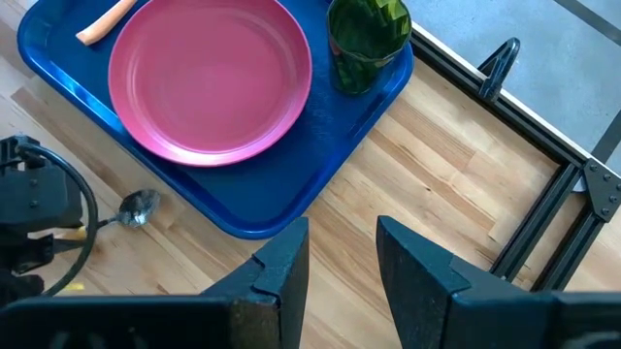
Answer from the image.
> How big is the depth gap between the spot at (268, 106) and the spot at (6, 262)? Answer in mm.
135 mm.
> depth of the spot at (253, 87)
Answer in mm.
420 mm.
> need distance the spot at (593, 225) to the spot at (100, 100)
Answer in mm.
660 mm.
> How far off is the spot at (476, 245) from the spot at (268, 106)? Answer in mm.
326 mm.
